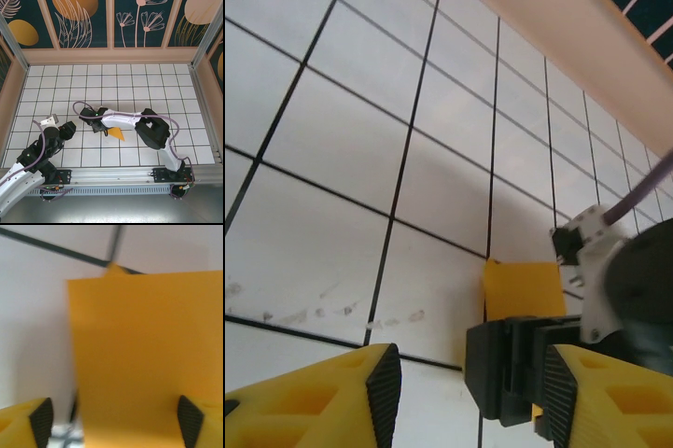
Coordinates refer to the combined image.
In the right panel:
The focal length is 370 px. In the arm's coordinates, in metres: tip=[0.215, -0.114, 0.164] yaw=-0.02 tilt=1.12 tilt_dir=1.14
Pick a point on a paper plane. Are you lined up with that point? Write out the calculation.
Paper plane: pixel (522, 288)
Spot straight below the gripper: (287, 397)
Offset right in the image: about 0.172 m
Offset up in the image: about 0.096 m
Image right, in the arm's axes = (cos(yaw), sin(yaw)) = (cos(-0.02), sin(-0.02)) = (1.000, -0.020)
Image up, in the arm's axes = (-sin(yaw), cos(yaw)) = (0.020, 1.000)
Move = offset right * image right + offset up * image up = 0.172 * (1.000, -0.020) + 0.096 * (0.020, 1.000) = (0.174, 0.093) m
New position = tip + move = (0.215, -0.114) + (0.174, 0.093) = (0.389, -0.021) m
Length of the move = sqrt(0.174^2 + 0.093^2) = 0.197 m
Lined up (within 0.02 m)? 0.197 >= 0.02, so no
